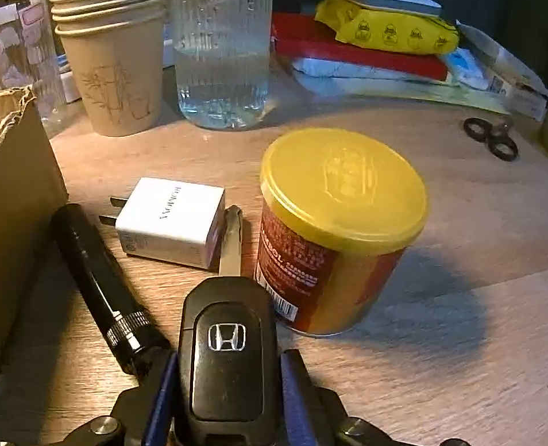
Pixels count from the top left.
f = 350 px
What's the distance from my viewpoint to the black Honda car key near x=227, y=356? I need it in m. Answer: approx. 0.110 m
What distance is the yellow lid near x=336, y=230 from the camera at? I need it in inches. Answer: approx. 3.7 in
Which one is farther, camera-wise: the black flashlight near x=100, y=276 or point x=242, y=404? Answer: the black flashlight near x=100, y=276
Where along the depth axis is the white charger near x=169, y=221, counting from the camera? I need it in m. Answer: approx. 0.144 m
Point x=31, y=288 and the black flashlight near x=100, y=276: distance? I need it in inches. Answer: approx. 1.7 in
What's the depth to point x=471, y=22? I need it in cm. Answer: approx. 41.0 cm
